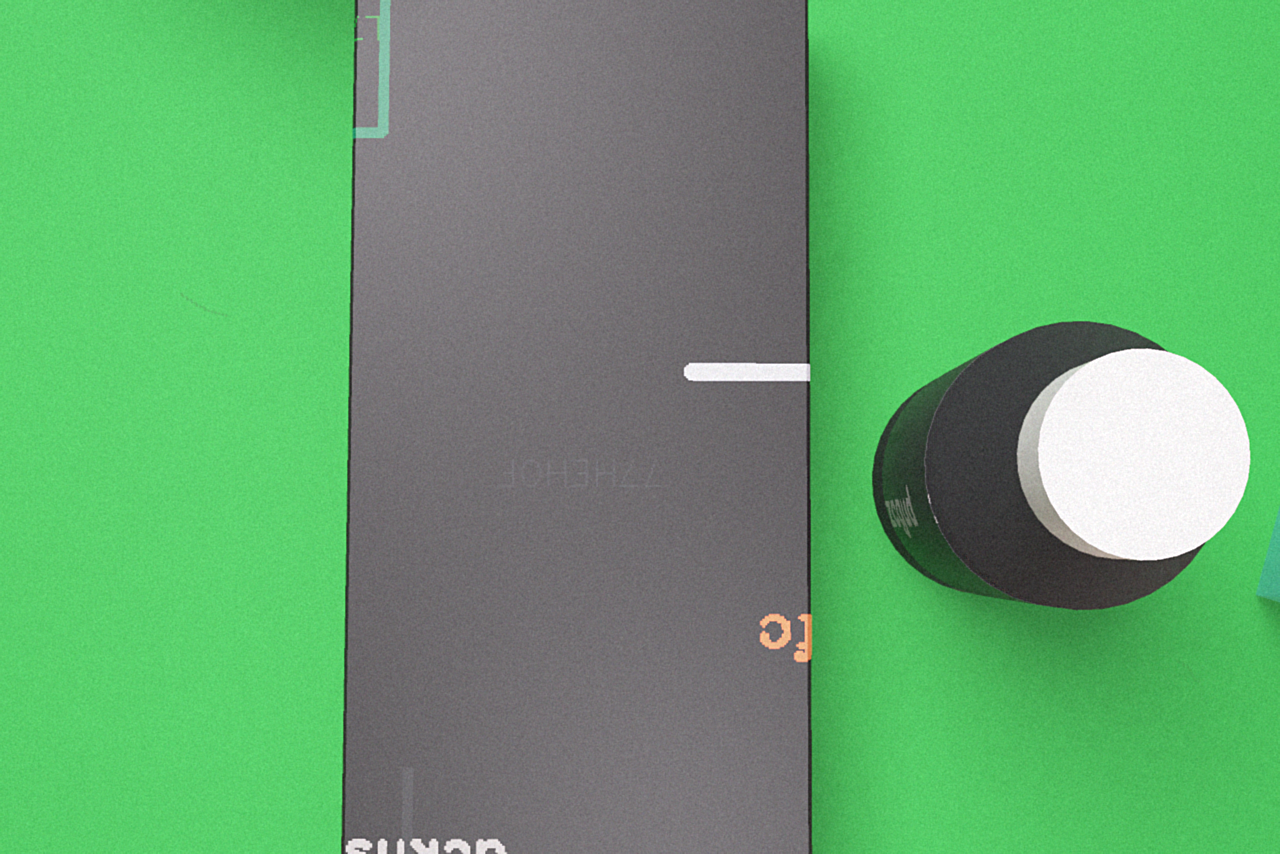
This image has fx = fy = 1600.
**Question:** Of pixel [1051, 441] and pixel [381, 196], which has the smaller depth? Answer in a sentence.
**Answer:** Between pixel [1051, 441] and pixel [381, 196], the one more in the foreground is pixel [1051, 441].

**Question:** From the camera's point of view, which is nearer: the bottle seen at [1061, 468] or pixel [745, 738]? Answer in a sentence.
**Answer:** Between pixel [745, 738] and the bottle seen at [1061, 468], the nearer to the camera turns out to be the bottle seen at [1061, 468].

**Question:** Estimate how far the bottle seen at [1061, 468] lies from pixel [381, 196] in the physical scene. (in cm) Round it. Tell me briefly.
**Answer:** Pixel [381, 196] and the bottle seen at [1061, 468] are 14 cm apart.

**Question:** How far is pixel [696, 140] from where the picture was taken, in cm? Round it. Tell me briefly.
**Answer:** The camera sees pixel [696, 140] at a depth of 30 cm.

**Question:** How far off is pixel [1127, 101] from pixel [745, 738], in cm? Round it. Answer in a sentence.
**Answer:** The direct distance between pixel [745, 738] and pixel [1127, 101] works out to 16 cm.

